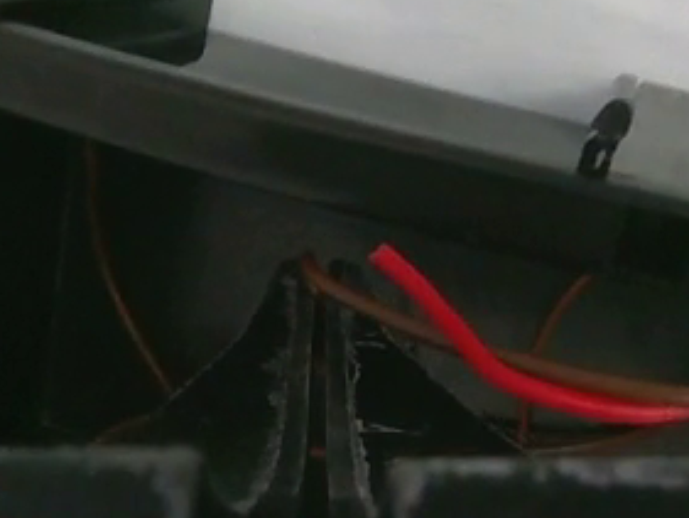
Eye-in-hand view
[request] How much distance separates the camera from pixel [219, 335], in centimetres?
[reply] 20.5 cm.
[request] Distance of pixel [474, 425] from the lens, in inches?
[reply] 3.3 in.
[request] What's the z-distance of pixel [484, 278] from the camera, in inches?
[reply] 7.2 in.
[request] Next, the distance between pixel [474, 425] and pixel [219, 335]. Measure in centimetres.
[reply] 12.6 cm.
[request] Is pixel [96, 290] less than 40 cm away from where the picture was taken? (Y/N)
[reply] Y.
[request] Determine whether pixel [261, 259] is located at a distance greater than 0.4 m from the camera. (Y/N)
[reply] N.
